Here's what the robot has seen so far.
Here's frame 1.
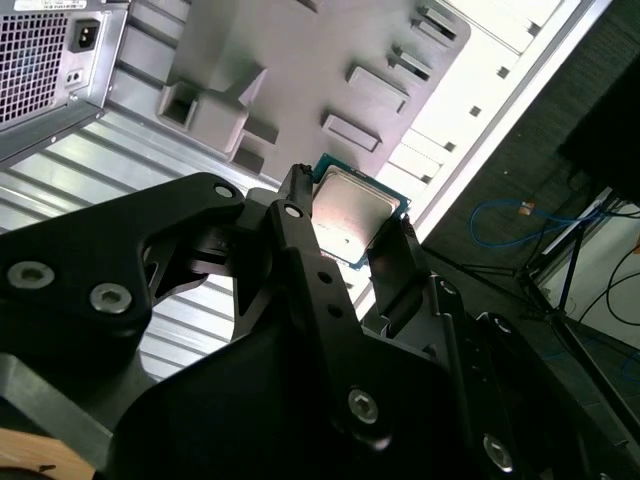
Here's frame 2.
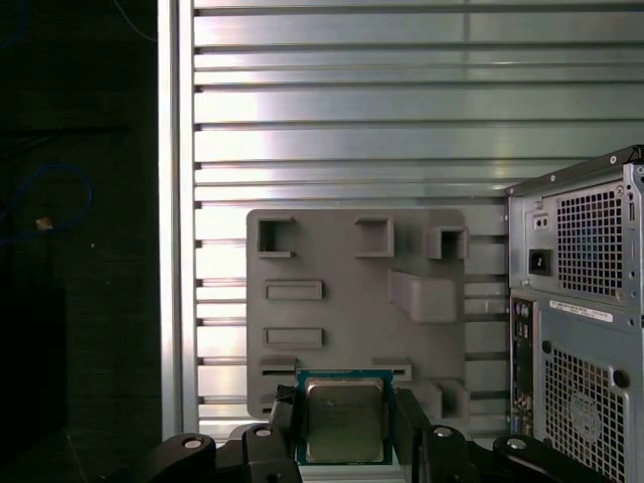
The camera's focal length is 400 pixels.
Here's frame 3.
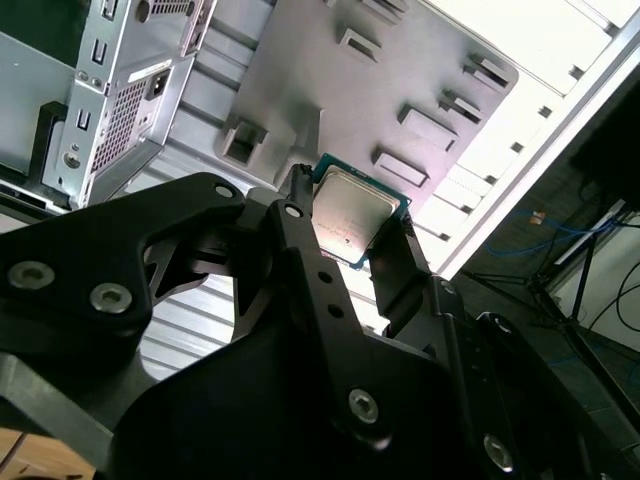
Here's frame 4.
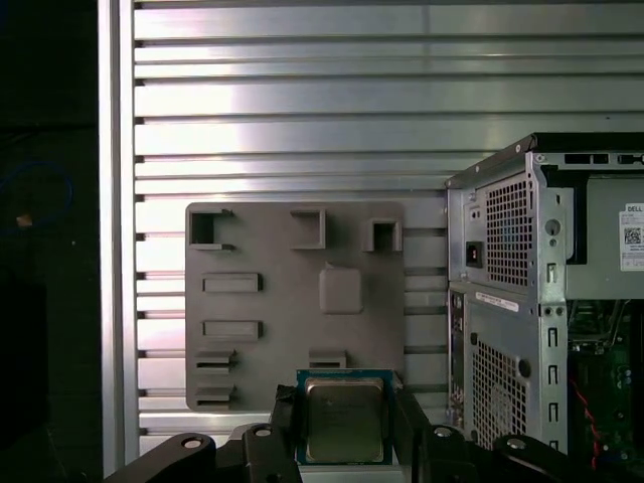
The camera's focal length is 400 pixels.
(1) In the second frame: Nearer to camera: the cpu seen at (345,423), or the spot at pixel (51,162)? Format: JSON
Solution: {"answer": "cpu seen at (345,423)"}
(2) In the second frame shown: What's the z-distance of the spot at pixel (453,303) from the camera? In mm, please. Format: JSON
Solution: {"answer_mm": 258}
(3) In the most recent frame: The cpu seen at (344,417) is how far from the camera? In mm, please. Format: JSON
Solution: {"answer_mm": 148}
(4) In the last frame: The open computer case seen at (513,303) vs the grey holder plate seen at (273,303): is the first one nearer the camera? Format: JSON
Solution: {"answer": true}
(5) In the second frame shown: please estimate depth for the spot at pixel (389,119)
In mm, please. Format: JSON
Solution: {"answer_mm": 407}
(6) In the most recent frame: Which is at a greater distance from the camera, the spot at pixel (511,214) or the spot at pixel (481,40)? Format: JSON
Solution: {"answer": "spot at pixel (481,40)"}
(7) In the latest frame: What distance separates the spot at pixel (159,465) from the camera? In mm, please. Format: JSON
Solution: {"answer_mm": 90}
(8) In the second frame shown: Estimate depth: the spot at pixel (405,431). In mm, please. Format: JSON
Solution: {"answer_mm": 119}
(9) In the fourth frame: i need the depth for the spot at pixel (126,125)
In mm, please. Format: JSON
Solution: {"answer_mm": 405}
